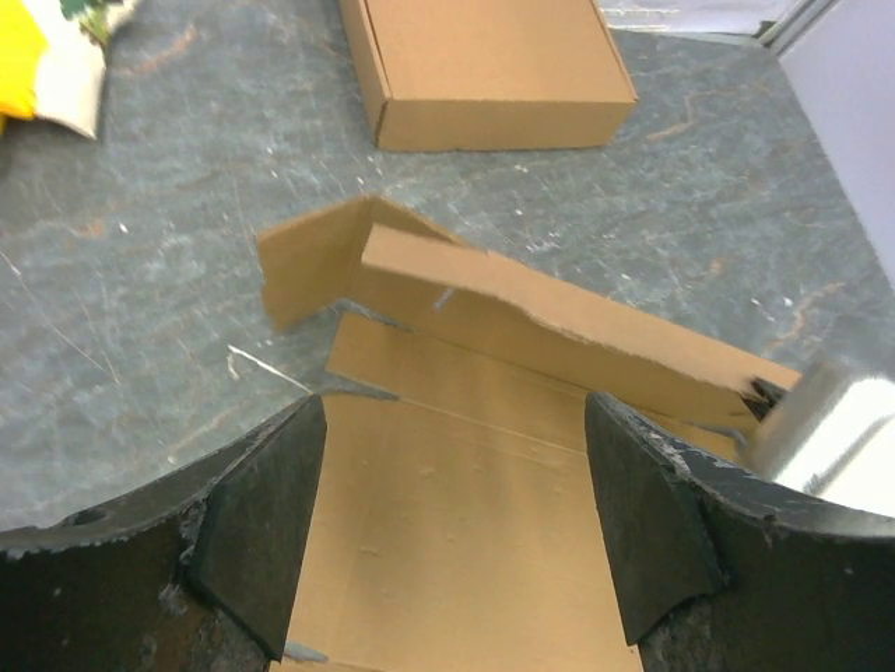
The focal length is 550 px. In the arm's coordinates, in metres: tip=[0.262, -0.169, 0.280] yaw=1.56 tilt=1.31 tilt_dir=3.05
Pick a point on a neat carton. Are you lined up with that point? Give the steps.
Neat carton: at (457, 73)
Where the gripper would land if it went straight down: (341, 511)
Error right in the picture: about 0.063 m
Error up in the picture: about 0.362 m
Picture right, in the arm's axes = (cos(yaw), sin(yaw)) = (cos(1.56), sin(1.56)) = (0.011, 1.000)
Picture up, in the arm's axes = (-sin(yaw), cos(yaw)) = (-1.000, 0.011)
Move = error right * picture right + error up * picture up = 0.063 * (0.011, 1.000) + 0.362 * (-1.000, 0.011) = (-0.361, 0.067) m
Target = tip + move = (0.262, -0.169) + (-0.361, 0.067) = (-0.099, -0.102) m
Distance to move = sqrt((-0.361)^2 + 0.067^2) = 0.367 m
Lined up (within 0.02 m)? 0.367 >= 0.02, so no
